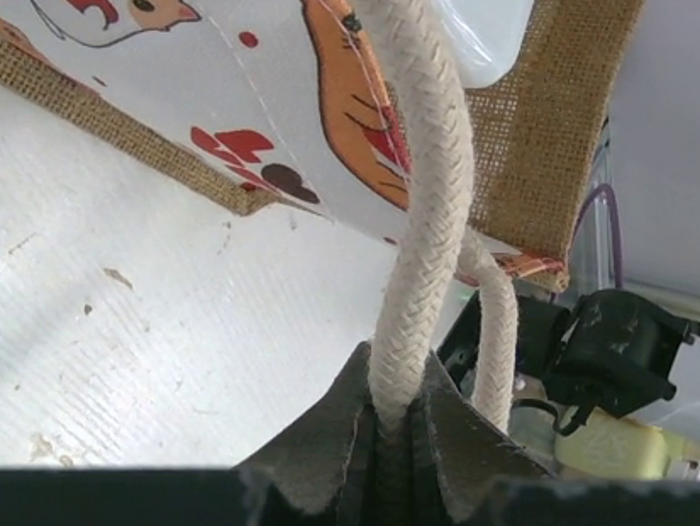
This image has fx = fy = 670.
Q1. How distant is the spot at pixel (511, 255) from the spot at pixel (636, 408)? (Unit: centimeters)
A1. 29.9 centimeters

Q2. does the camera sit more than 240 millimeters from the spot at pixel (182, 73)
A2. no

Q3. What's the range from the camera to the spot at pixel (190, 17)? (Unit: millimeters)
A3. 120 millimeters

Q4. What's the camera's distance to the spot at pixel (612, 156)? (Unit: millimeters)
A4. 744 millimeters

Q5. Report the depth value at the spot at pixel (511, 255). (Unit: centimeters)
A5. 21.1 centimeters

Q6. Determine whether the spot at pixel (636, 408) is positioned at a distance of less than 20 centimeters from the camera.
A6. no

